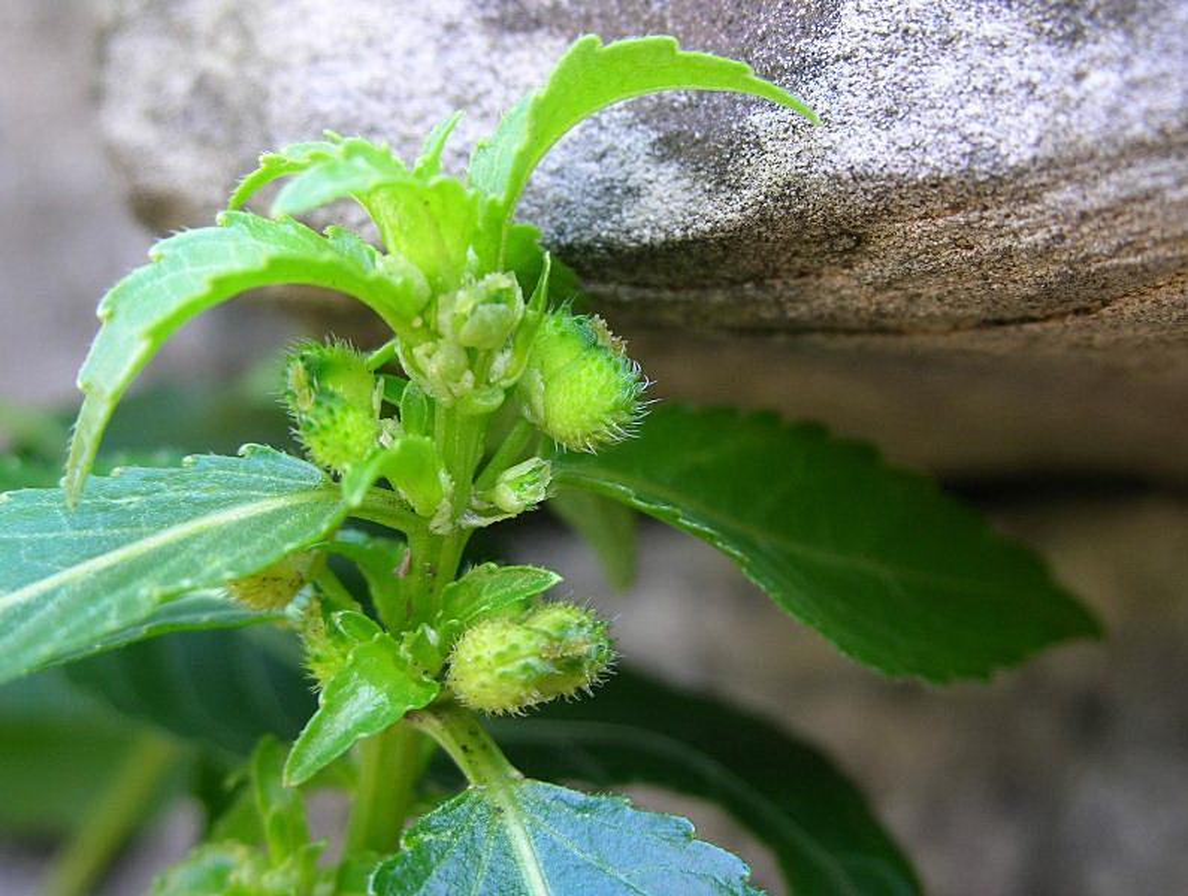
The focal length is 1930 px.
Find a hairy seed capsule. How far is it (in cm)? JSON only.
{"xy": [529, 659], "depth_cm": 9.0}
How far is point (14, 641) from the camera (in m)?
0.086
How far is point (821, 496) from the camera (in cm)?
11.6
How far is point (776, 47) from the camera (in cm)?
9.5
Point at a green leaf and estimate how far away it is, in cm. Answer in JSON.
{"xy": [842, 542], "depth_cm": 11.6}
